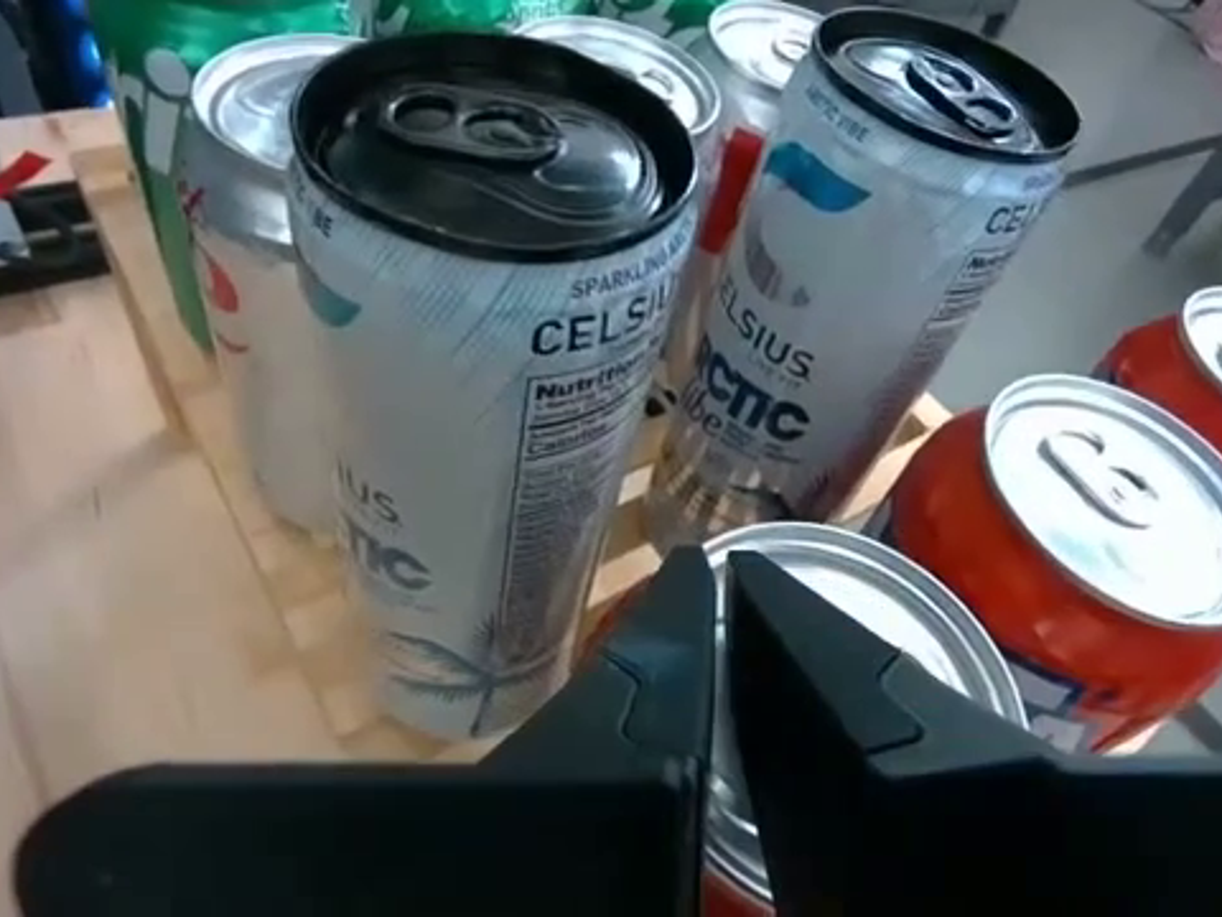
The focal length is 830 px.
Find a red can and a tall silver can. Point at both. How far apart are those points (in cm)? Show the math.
Red can: at (1070, 508), depth ≈ 13.9 cm
Tall silver can: at (927, 128), depth ≈ 14.1 cm
Offset in the image plane ≈ 6.9 cm
Depth offset = 14.1 - 13.9 = 0.2 cm
Distance = √(offset in the image plane² + depth offset²) = √(6.9² + 0.2²) = 6.9 cm
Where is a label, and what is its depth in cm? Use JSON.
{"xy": [492, 355], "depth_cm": 10.6}
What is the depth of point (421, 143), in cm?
10.7
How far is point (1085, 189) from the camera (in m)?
2.648
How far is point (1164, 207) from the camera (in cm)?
267.7
